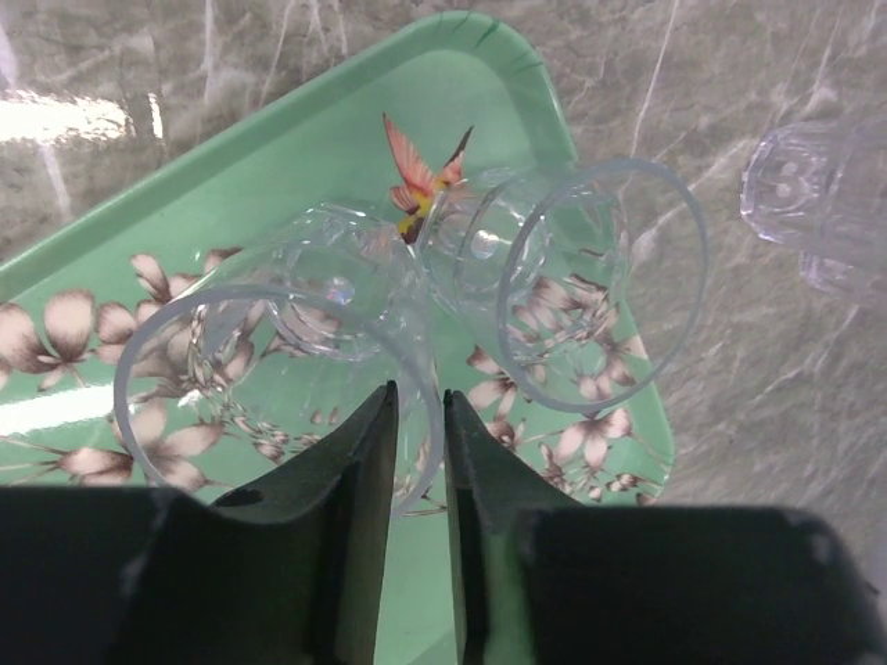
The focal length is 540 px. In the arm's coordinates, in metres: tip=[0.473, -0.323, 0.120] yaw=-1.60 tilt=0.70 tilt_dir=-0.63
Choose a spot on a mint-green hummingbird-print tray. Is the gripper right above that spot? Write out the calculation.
Mint-green hummingbird-print tray: at (458, 69)
Going straight down, the gripper lands at: (346, 327)
Offset right in the image ≈ 0.054 m
Offset up in the image ≈ 0.098 m
Image right, in the arm's axes = (cos(yaw), sin(yaw)) = (cos(-1.60), sin(-1.60)) = (-0.029, -1.000)
Image up, in the arm's axes = (-sin(yaw), cos(yaw)) = (1.000, -0.029)
Move = offset right · image right + offset up · image up = 0.054 · (-0.029, -1.000) + 0.098 · (1.000, -0.029) = (0.096, -0.057) m
New position = tip + move = (0.473, -0.323) + (0.096, -0.057) = (0.569, -0.380) m
Distance to move = √(0.096² + (-0.057)²) = 0.112 m
Lined up (within 0.02 m)? 0.112 ≥ 0.02, so no
